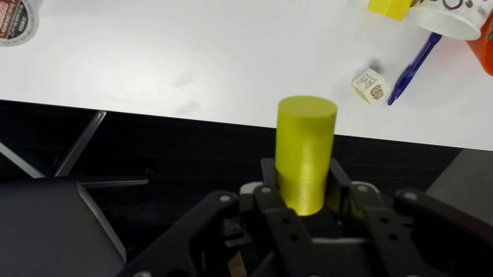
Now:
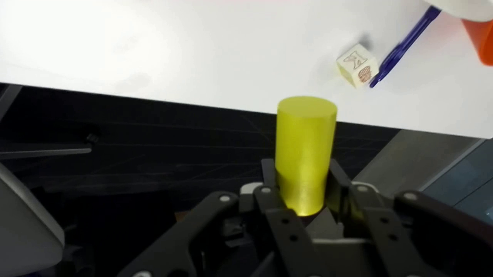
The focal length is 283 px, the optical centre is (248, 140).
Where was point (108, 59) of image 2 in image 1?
[173, 90]
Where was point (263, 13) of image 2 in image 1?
[284, 50]
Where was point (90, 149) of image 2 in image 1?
[147, 180]
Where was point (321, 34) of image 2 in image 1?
[333, 62]
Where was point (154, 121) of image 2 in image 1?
[202, 154]
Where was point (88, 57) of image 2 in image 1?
[160, 89]
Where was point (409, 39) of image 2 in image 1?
[418, 60]
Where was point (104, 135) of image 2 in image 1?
[159, 167]
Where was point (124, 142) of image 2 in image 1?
[176, 173]
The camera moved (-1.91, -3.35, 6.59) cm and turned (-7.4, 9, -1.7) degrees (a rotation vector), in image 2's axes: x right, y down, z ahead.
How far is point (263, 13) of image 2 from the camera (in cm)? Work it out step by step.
In image 1: (284, 50)
Lens distortion: small
Corrected for the turn = (284, 50) rotated by (7.4, -9, 1.7) degrees = (243, 9)
Disparity in x = 243 - 263 = -20 px
Pixels from centre = 243 - 248 = -5 px
Depth = (focal length * move right - pixels from centre * move ahead) / disparity = (283 * (-1.91) - (-5) * 6.59) / (-20) = (-540.53 - (-32.95)) / (-20) = -507.58 / (-20) = 25.4 cm
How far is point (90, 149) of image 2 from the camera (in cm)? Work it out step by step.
In image 1: (147, 180)
Lens distortion: small
Corrected for the turn = (147, 180) rotated by (7.4, -9, 1.7) degrees = (94, 141)
Disparity in y = 141 - 149 = -8 px, too small to triangulate
Estimated depth: about 127.4 cm
